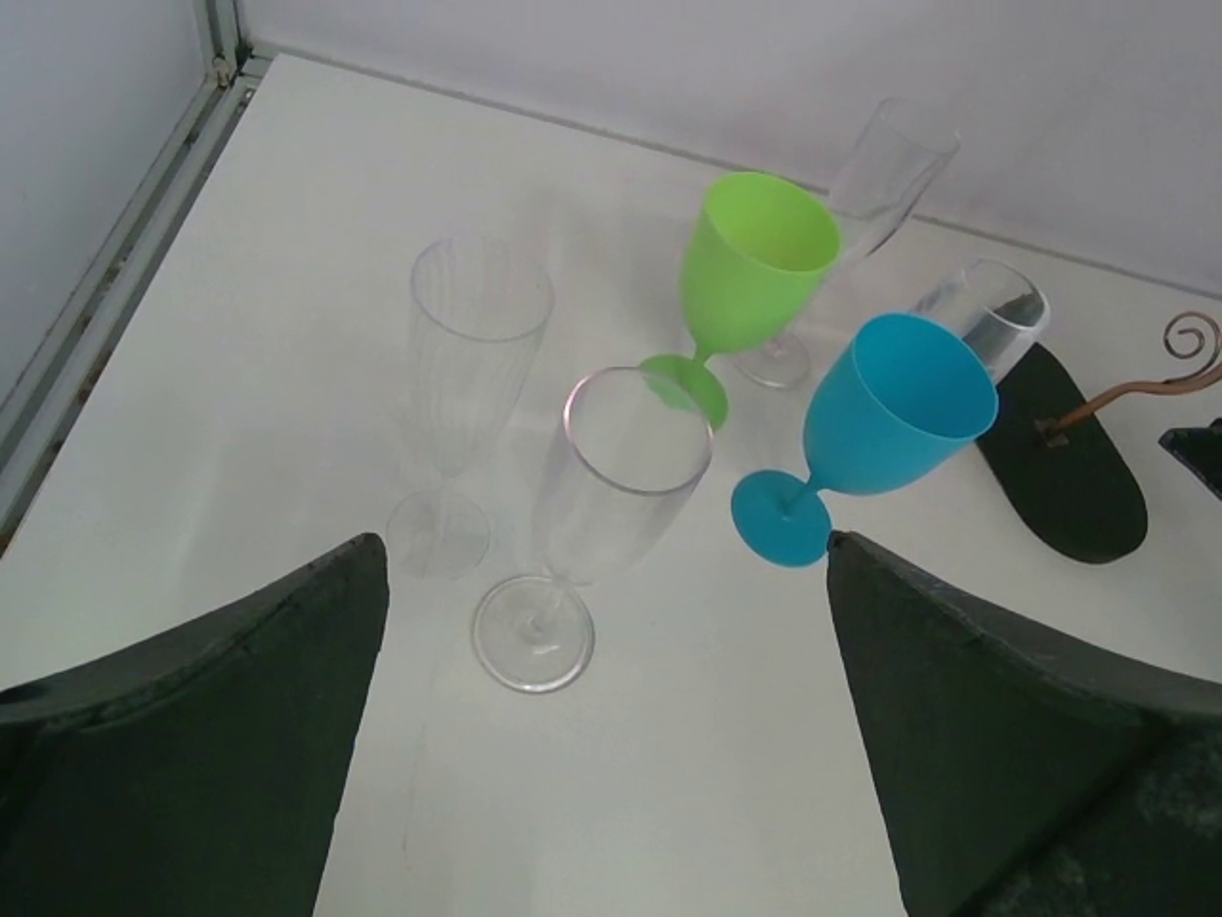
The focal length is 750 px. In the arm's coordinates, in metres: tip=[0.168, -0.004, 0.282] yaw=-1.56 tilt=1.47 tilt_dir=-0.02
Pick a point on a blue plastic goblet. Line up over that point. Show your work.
Blue plastic goblet: pixel (905, 396)
Where the gripper would land: (473, 792)
Offset right in the picture ≈ 0.215 m
Offset up in the picture ≈ 0.198 m
Picture right, in the arm's axes = (cos(yaw), sin(yaw)) = (cos(-1.56), sin(-1.56)) = (0.011, -1.000)
Picture up, in the arm's axes = (-sin(yaw), cos(yaw)) = (1.000, 0.011)
Move = offset right × picture right + offset up × picture up = 0.215 × (0.011, -1.000) + 0.198 × (1.000, 0.011) = (0.200, -0.213) m
Goal = tip + move = (0.168, -0.004) + (0.200, -0.213) = (0.368, -0.217) m
Distance to move = √(0.200² + (-0.213)²) = 0.292 m
Lined up already (within 0.02 m)? 0.292 ≥ 0.02, so no
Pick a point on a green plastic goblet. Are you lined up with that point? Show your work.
Green plastic goblet: pixel (766, 239)
Where the gripper would land: (473, 792)
Offset right in the picture ≈ 0.137 m
Offset up in the picture ≈ 0.298 m
Picture right, in the arm's axes = (cos(yaw), sin(yaw)) = (cos(-1.56), sin(-1.56)) = (0.011, -1.000)
Picture up, in the arm's axes = (-sin(yaw), cos(yaw)) = (1.000, 0.011)
Move = offset right × picture right + offset up × picture up = 0.137 × (0.011, -1.000) + 0.298 × (1.000, 0.011) = (0.300, -0.134) m
Goal = tip + move = (0.168, -0.004) + (0.300, -0.134) = (0.468, -0.138) m
Distance to move = √(0.300² + (-0.134)²) = 0.329 m
Lined up (within 0.02 m)? 0.329 ≥ 0.02, so no
